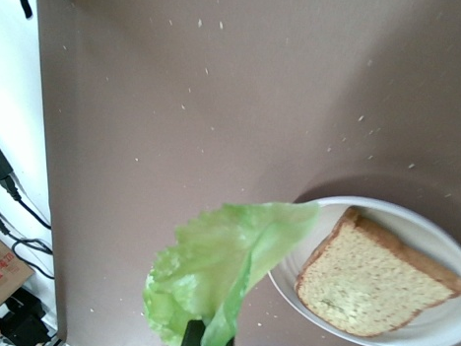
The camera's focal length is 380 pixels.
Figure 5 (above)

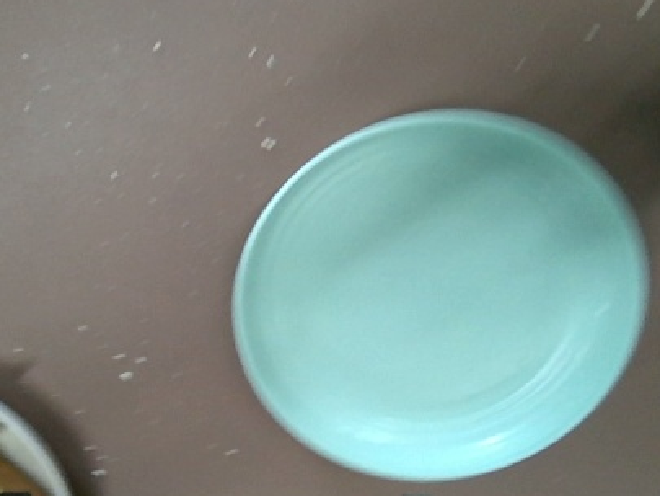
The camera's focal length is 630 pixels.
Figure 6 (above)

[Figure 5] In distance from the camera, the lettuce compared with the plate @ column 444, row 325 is closer.
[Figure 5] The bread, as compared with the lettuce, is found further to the right in the image.
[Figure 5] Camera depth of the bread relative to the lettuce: farther.
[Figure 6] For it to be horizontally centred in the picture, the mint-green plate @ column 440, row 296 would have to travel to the left.
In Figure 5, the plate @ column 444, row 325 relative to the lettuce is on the right.
